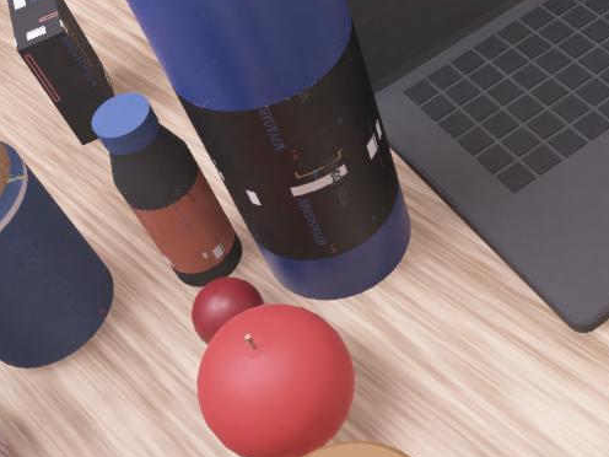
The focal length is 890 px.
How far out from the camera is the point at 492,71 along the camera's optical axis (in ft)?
1.819

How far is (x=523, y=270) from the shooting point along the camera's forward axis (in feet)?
1.529

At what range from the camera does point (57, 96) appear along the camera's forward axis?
1.957 feet

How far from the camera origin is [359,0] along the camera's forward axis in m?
0.526

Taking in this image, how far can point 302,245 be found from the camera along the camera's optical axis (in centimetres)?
46.0

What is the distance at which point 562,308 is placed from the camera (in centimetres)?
44.7

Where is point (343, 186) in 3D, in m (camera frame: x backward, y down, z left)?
(-0.432, -0.021, -0.019)

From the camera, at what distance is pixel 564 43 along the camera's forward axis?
553 millimetres

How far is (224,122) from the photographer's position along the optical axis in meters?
0.392

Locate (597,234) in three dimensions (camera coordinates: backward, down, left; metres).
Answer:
(-0.466, 0.003, -0.156)

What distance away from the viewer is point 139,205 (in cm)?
47.3
